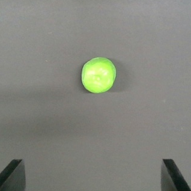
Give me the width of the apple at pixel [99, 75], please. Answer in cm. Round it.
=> My estimate is 7 cm.
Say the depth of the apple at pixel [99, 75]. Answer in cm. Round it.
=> Its depth is about 47 cm.
